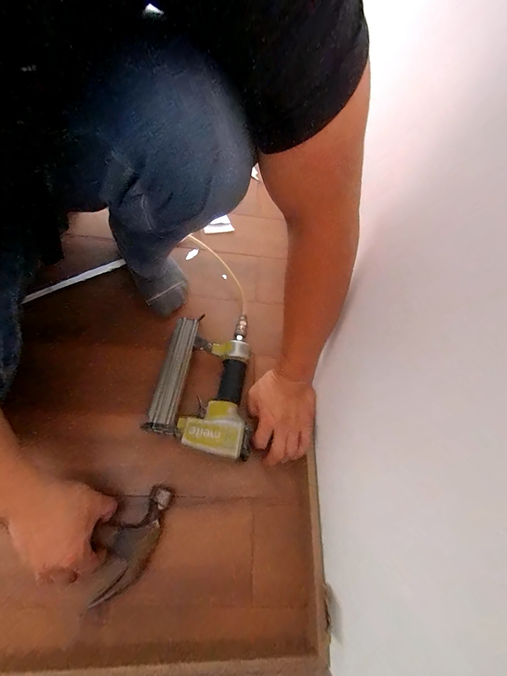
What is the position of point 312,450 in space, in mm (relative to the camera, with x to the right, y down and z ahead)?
(94, 179, 477)

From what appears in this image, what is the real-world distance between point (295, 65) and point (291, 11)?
0.026 metres

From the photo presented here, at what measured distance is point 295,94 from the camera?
0.226m

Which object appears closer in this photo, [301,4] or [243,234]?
[301,4]

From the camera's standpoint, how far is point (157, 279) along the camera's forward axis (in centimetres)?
61.0

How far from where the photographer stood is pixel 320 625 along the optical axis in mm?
388

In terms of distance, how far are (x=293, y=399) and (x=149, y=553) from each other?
0.308 metres

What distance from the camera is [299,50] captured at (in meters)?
0.209

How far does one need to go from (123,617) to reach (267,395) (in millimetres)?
347

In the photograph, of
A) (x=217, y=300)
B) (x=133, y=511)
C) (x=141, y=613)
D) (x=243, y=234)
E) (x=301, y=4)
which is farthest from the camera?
(x=243, y=234)

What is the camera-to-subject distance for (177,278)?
621 millimetres

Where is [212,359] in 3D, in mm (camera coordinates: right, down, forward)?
(-78, 41, 573)

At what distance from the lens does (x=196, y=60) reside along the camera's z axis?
26.5 cm

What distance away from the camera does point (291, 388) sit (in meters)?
0.479

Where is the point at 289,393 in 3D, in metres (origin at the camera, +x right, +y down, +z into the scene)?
(0.057, 0.088, 0.478)

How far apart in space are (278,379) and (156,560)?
12.54 inches

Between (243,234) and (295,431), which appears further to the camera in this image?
(243,234)

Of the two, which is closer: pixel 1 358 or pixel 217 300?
pixel 1 358

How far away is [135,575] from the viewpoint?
1.380 ft

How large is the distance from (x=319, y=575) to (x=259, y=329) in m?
0.434

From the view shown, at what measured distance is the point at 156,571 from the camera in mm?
431

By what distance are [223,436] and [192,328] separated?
21.5cm

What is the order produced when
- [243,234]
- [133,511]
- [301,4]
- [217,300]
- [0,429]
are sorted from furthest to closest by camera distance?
[243,234], [217,300], [133,511], [0,429], [301,4]
